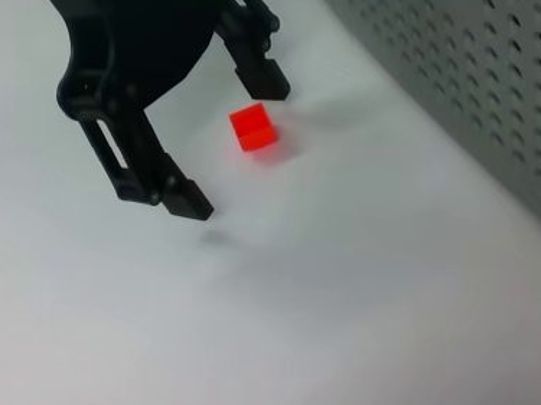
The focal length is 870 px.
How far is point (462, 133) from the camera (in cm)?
32.9
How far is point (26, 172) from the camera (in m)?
0.41
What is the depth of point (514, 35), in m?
0.25
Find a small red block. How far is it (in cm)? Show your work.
Pixel: (253, 127)
Edge pixels: (246, 109), (261, 147)
Size in pixels = √((261 - 246)² + (147 - 109)²) = 41 px
Actual size ≈ 1.7 cm
Depth = focal length · actual size / size in pixels = 870 · 1.7 / 41 = 36.1 cm
